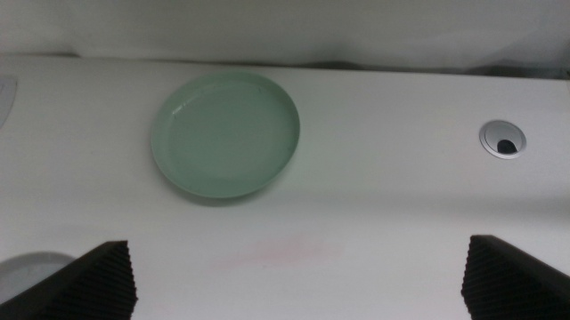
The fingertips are 31.8 cm off the table.
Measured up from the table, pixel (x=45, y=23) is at 6.7 cm.
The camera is 43.6 cm above the table.
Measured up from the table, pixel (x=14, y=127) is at 0.0 cm.
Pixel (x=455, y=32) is 5.1 cm above the table.
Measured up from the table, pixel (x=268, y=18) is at 7.9 cm.
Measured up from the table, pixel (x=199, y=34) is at 5.7 cm.
